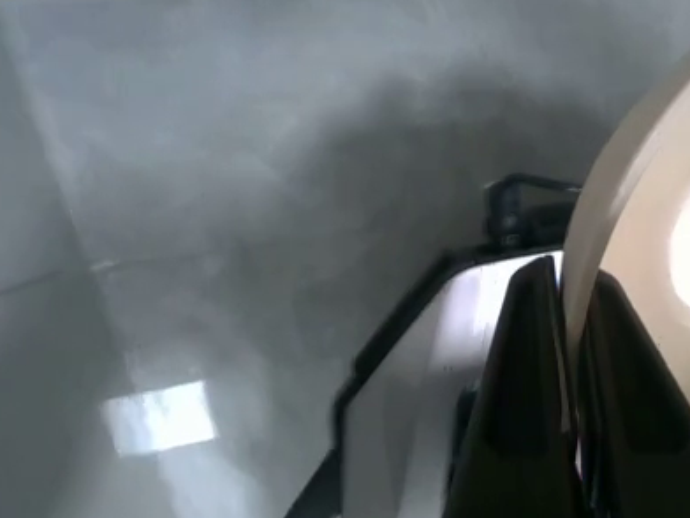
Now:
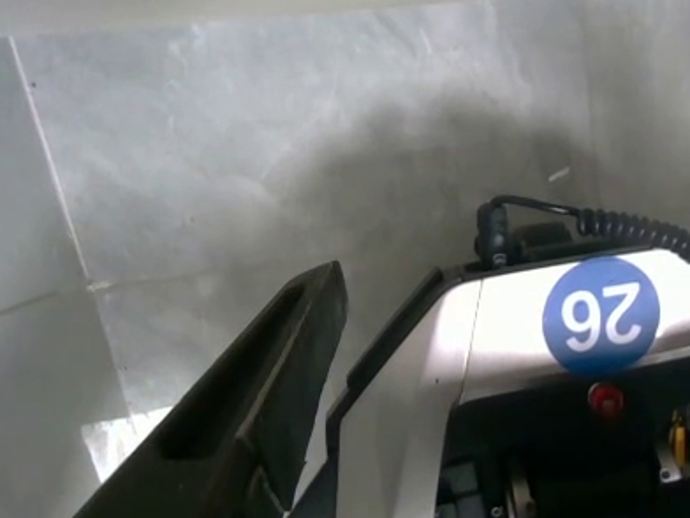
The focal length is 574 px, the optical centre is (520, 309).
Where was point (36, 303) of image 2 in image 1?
[38, 283]
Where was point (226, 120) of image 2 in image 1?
[229, 94]
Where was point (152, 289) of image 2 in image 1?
[157, 269]
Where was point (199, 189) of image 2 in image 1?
[203, 165]
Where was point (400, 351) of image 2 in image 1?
[408, 335]
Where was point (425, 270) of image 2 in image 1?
[433, 251]
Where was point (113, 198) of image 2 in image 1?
[115, 174]
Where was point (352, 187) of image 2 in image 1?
[360, 164]
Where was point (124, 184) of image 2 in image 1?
[126, 160]
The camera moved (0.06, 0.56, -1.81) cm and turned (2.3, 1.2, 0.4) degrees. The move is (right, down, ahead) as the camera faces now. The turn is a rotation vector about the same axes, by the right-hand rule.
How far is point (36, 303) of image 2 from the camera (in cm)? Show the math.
In image 1: (38, 283)
Lens distortion: too large to triangulate
Estimated depth ≈ 51.0 cm
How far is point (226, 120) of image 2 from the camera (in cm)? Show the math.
In image 1: (229, 94)
Lens distortion: small
Without the rotation = (229, 94) rotated by (-2.3, -1.2, -0.4) degrees = (217, 120)
Disparity in x = 217 − 226 = -9 px, too small to triangulate
Estimated depth ≈ 58.1 cm
